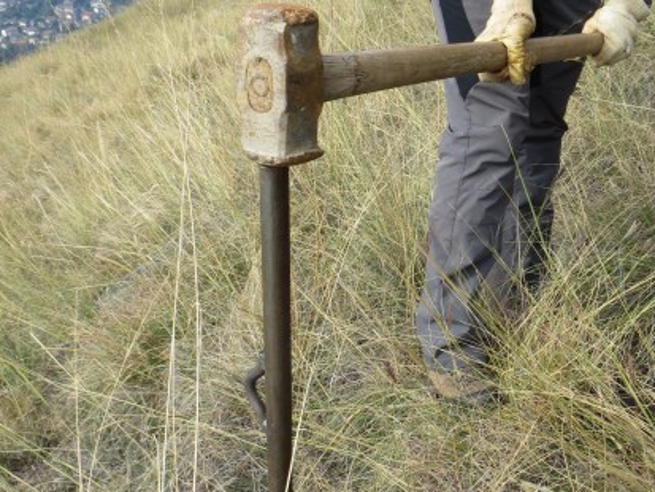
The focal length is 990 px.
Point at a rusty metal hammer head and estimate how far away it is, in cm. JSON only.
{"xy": [279, 84], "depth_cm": 110.2}
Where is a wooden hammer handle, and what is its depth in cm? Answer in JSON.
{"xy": [436, 62], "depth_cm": 128.9}
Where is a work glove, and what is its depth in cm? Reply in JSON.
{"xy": [509, 27], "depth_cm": 156.4}
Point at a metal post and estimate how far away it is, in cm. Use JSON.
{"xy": [278, 419], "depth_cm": 132.6}
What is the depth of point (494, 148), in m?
1.91
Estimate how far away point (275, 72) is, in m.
1.10
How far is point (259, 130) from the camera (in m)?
1.14
